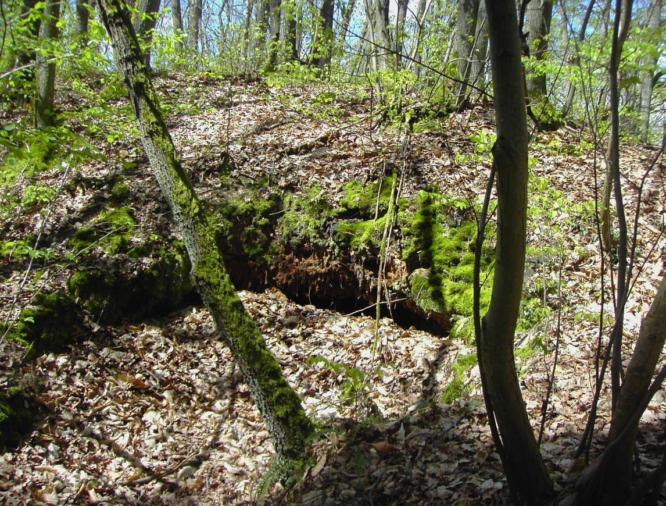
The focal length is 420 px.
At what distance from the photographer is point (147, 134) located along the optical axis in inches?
151

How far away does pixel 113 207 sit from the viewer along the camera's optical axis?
5.81m

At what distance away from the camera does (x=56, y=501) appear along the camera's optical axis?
3.25 metres

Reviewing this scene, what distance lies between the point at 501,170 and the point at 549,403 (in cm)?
233

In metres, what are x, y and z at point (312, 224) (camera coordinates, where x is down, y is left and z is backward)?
(-0.37, 0.27, -5.58)

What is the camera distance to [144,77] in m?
3.80

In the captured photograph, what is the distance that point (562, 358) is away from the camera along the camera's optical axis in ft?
12.4

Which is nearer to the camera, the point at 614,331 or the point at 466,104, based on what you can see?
the point at 614,331

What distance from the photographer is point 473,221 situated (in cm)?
502

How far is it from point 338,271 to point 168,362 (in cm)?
226

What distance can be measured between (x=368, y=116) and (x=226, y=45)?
6685 mm

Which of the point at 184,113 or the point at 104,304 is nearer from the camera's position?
the point at 104,304

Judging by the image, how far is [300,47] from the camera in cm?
1116

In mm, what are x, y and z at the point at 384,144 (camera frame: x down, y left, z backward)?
(-1612, -769, -6307)

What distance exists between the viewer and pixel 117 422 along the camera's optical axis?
13.3 ft

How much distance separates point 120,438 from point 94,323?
1492 mm

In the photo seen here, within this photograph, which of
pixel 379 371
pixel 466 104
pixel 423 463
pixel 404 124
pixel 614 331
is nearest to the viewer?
pixel 614 331

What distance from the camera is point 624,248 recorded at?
2103mm

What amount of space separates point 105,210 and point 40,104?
9.58 feet

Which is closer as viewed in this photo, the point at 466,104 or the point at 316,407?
the point at 316,407

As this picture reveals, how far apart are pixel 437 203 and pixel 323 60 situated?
9.00 meters

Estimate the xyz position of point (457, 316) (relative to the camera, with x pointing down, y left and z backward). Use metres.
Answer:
(0.69, -1.36, -4.59)

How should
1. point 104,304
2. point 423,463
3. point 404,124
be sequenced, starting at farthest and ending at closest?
point 404,124 → point 104,304 → point 423,463
